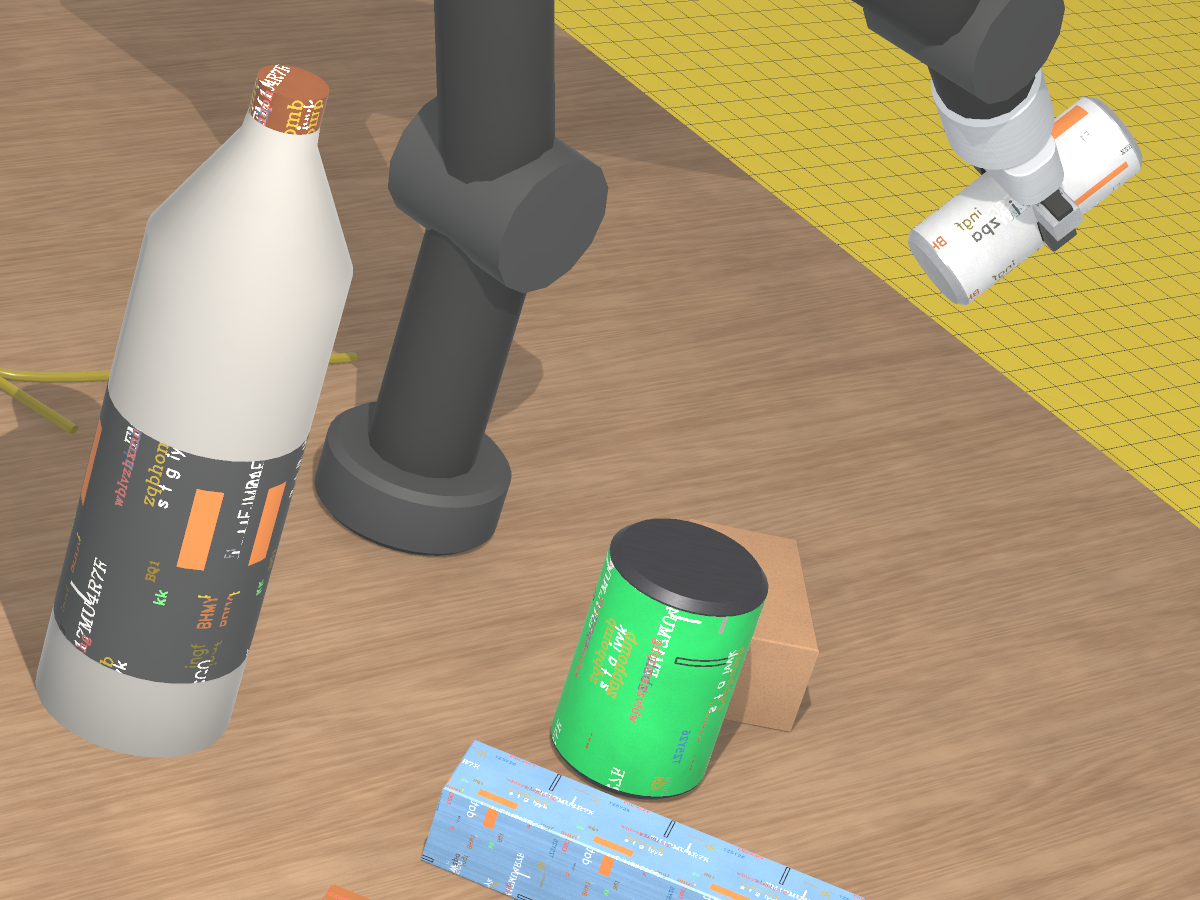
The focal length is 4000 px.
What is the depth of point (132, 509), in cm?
168.3
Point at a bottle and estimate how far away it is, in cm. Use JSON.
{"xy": [201, 436], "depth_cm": 165.9}
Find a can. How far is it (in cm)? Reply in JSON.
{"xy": [1009, 227], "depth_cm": 224.3}
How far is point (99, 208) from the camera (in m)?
2.156
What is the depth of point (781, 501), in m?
2.086
